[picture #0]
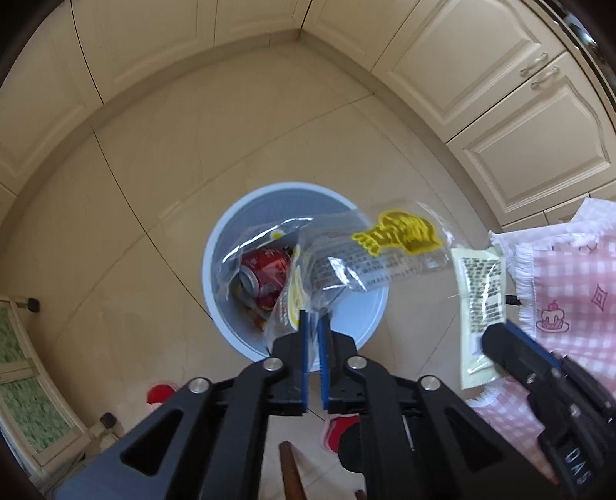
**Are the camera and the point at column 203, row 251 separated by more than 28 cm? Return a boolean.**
true

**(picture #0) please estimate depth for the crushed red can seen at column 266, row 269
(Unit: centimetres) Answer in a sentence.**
Looking through the camera, the crushed red can seen at column 266, row 269 is about 42.5 cm away.

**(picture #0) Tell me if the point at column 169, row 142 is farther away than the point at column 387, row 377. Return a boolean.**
true

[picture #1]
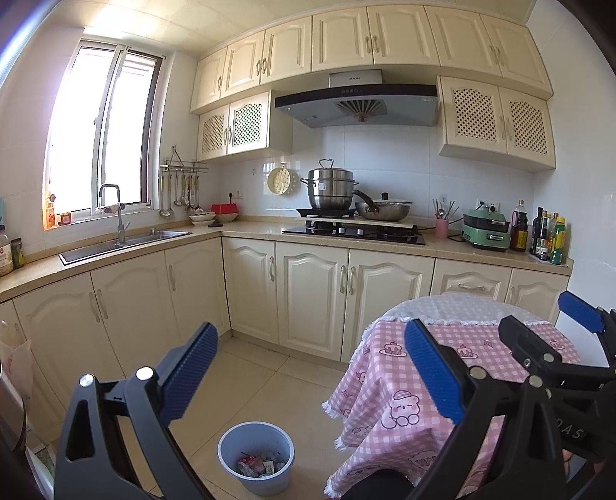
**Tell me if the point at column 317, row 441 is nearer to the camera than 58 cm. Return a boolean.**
false

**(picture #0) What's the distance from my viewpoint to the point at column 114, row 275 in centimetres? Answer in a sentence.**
The point at column 114, row 275 lies at roughly 42.5 cm from the camera.

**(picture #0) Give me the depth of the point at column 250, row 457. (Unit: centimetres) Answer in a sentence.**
Along the camera's viewing axis, the point at column 250, row 457 is 4.0 cm out.

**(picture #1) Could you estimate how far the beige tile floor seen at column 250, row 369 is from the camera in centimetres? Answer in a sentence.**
The z-distance from the camera to the beige tile floor seen at column 250, row 369 is 129.7 cm.

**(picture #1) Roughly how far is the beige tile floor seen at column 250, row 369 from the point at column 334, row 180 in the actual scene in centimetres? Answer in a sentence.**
The distance separating the beige tile floor seen at column 250, row 369 and the point at column 334, row 180 is roughly 122.7 cm.

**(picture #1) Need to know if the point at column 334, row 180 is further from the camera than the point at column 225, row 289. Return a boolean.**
false

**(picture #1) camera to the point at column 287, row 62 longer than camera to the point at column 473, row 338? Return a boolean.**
true

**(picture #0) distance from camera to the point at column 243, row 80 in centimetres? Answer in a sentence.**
The point at column 243, row 80 sits 63.1 cm from the camera.

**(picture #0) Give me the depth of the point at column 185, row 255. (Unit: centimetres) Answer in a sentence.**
The range from the camera to the point at column 185, row 255 is 48.8 cm.

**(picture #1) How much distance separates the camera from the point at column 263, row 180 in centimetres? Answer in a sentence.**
From where the picture was taken, the point at column 263, row 180 is about 187.9 cm away.

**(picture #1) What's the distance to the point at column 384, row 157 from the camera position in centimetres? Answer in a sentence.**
Relative to the camera, the point at column 384, row 157 sits at a depth of 145.4 cm.

